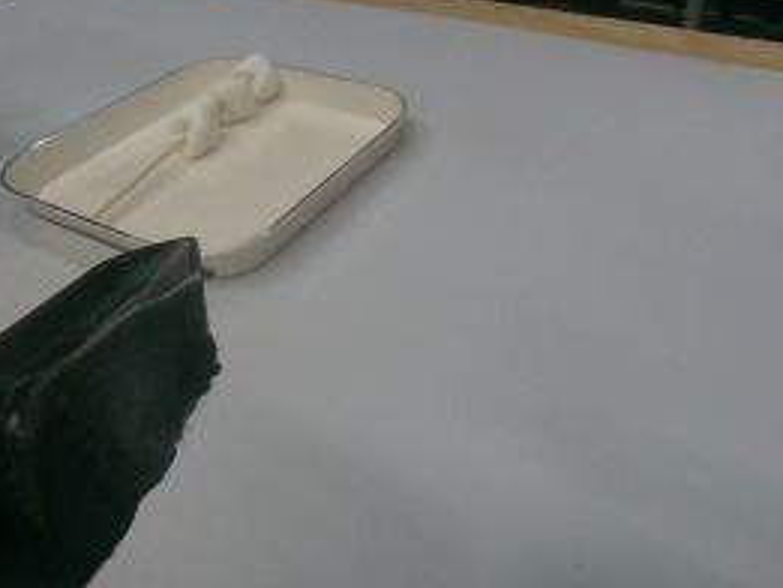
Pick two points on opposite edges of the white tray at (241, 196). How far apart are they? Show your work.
True size: about 15.5 cm
Edge pixels: (90, 233), (373, 87)
Apparent size = sqrt((373 - 90)^2 + (233 - 87)^2) = 318 px
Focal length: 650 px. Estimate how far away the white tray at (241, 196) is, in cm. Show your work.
Distance from the camera = focal length * true size / apparent size = 650 * 15.5 / 318 = 31.7 cm
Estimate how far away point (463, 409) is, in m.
0.205
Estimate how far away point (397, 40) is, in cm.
44.3
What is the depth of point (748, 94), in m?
0.365
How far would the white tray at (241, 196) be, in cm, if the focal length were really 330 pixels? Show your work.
Distance from the camera = focal length * true size / apparent size = 330 * 15.5 / 318 = 16.1 cm
